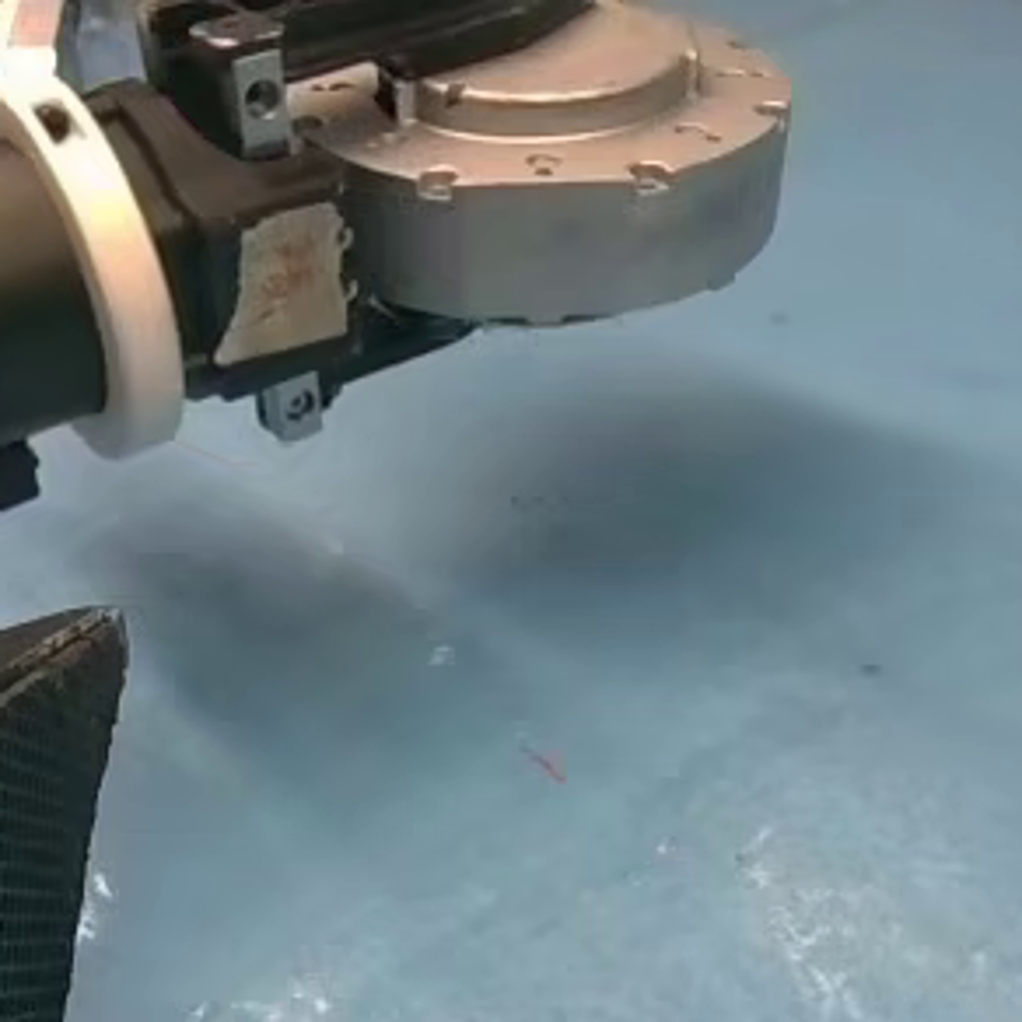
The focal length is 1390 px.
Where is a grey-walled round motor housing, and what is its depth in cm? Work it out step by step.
Position in the image: (589, 173)
Endpoints: (351, 226), (789, 114)
Size in the image = √((789 - 351)² + (226 - 114)²) = 452 px
Real size ≈ 7.8 cm
Distance = focal length · real size / size in the image = 1390 · 7.8 / 452 = 24.0 cm
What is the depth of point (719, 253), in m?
0.241
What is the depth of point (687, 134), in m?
0.234
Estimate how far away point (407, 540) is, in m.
0.305
